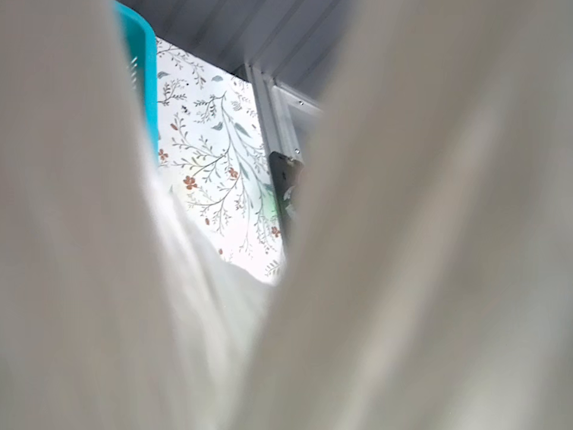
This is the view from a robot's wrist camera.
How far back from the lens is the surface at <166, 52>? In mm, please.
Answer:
570 mm
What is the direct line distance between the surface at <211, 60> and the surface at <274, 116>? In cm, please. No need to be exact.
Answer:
16 cm
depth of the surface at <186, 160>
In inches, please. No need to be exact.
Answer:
19 in
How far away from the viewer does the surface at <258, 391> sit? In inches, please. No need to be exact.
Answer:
3 in
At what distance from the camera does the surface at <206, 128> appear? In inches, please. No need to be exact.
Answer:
21 in
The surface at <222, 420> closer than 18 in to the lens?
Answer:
yes
